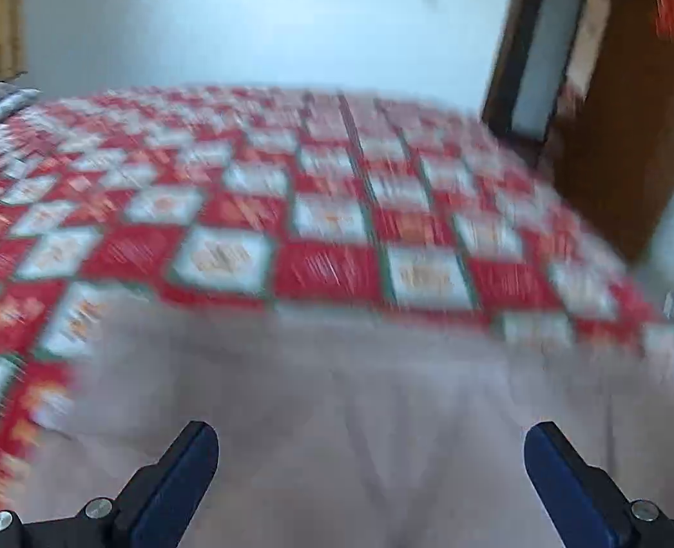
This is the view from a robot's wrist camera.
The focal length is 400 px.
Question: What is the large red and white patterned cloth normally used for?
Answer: It is normally used to cover a surface such as a bed or a table.

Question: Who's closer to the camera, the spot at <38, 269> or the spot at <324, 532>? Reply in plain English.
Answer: That's the spot at <324, 532>.

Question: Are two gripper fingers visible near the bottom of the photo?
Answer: Yes, two are visible.

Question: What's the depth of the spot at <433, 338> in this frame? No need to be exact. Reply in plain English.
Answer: Roughly 29 cm.

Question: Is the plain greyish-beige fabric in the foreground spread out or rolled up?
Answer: Spread out.

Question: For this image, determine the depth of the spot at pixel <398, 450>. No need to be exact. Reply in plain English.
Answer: Around 21 cm.

